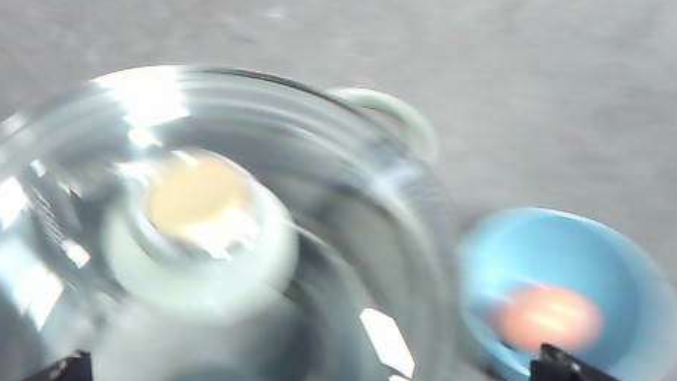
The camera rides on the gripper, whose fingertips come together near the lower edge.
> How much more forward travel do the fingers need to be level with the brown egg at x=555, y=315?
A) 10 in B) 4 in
A) 10 in
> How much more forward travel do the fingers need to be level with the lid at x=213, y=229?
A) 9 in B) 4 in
B) 4 in
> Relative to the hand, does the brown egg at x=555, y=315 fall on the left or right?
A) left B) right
B) right
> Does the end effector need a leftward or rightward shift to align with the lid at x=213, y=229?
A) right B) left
B) left
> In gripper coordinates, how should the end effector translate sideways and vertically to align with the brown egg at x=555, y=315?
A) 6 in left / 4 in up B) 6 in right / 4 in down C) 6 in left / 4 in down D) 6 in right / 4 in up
B) 6 in right / 4 in down
